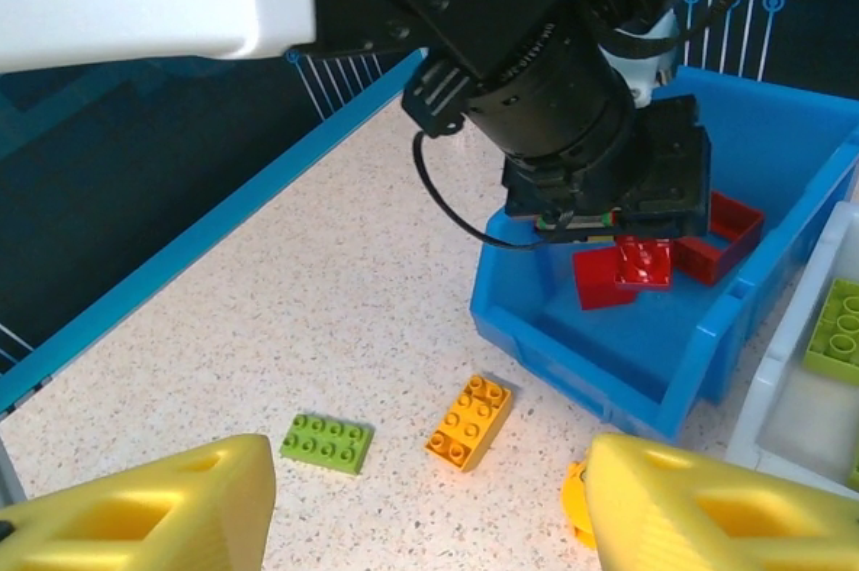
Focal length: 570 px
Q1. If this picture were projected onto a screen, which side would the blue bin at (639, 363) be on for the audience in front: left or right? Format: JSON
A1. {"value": "right"}

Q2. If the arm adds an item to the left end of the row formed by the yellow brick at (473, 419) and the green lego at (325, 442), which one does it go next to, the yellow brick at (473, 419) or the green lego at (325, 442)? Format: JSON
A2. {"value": "the green lego"}

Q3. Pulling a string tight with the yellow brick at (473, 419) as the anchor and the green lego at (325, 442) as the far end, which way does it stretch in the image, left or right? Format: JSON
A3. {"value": "left"}

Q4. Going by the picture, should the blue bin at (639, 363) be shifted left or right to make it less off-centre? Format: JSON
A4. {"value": "left"}

